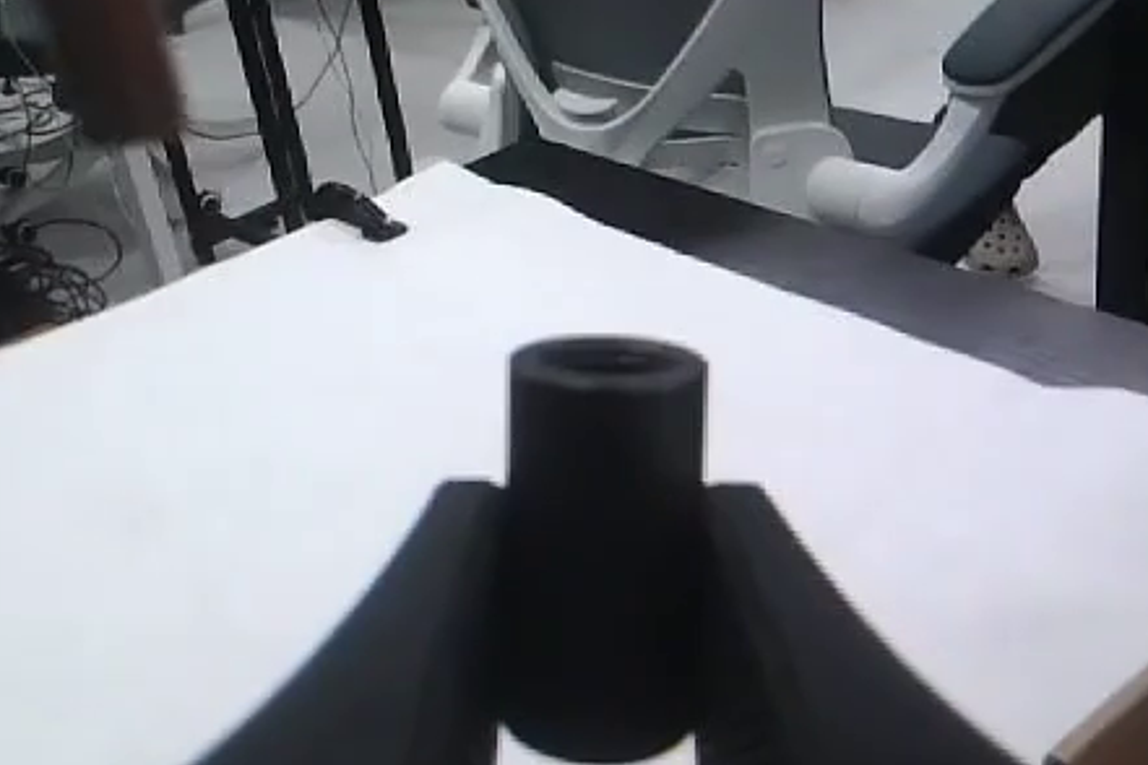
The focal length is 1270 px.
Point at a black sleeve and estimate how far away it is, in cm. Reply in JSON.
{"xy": [605, 412], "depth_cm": 10.4}
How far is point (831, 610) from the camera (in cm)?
9.3
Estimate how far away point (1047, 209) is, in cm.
222.5
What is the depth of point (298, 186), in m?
2.234
